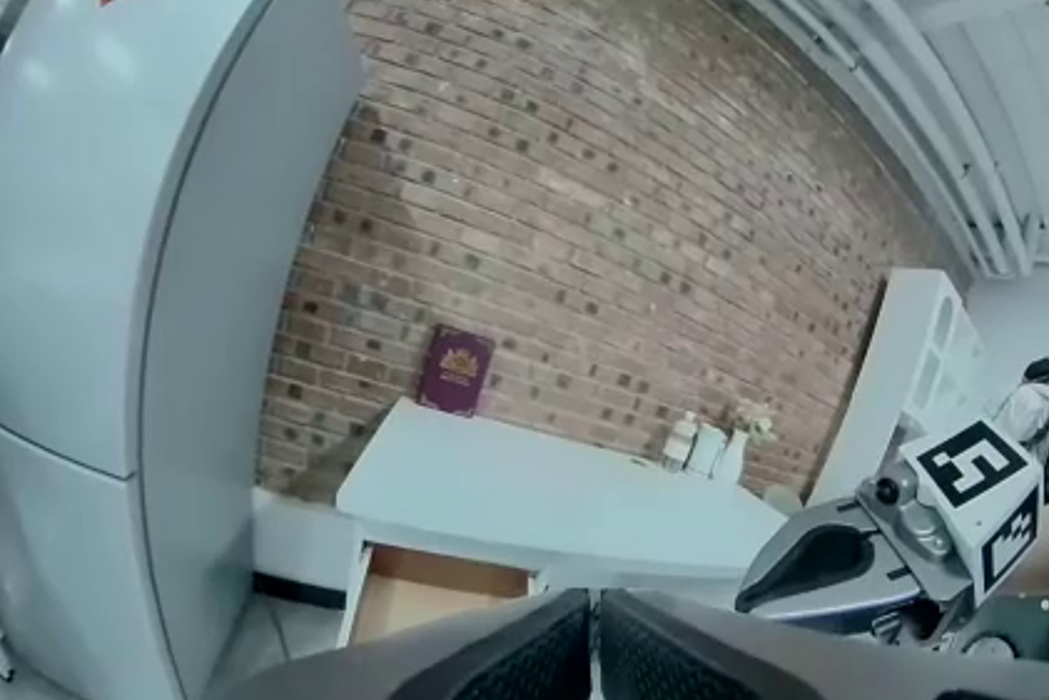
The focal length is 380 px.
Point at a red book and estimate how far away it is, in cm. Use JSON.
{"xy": [459, 357], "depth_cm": 95.2}
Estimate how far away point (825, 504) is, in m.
0.236
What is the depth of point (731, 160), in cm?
110.9
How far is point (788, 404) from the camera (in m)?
1.481
